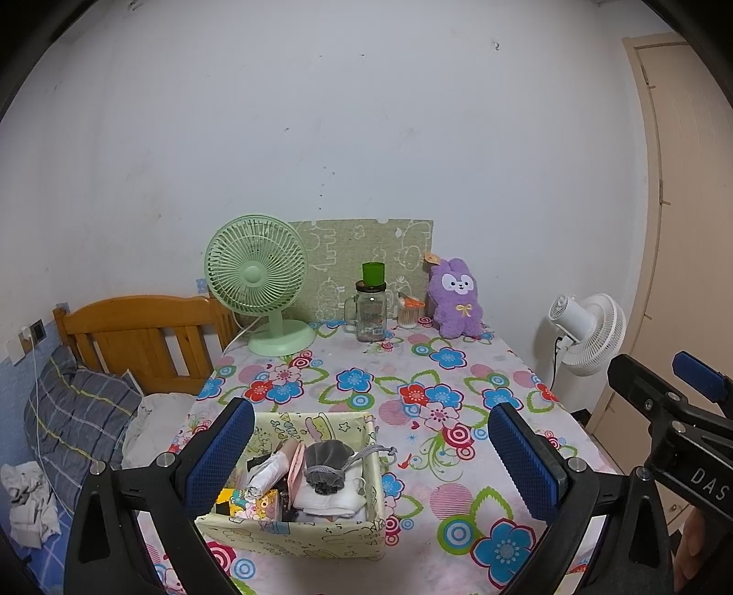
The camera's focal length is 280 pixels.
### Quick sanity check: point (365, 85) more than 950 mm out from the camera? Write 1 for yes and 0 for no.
0

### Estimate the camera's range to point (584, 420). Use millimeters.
I'd say 1178 mm.

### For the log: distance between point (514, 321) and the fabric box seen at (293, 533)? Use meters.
Roughly 0.91 m.

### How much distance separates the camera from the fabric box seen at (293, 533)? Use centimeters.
Roughly 19 cm from the viewpoint.

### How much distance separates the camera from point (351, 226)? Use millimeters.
714 mm.

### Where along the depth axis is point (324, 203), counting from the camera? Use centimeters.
Close to 68 cm.

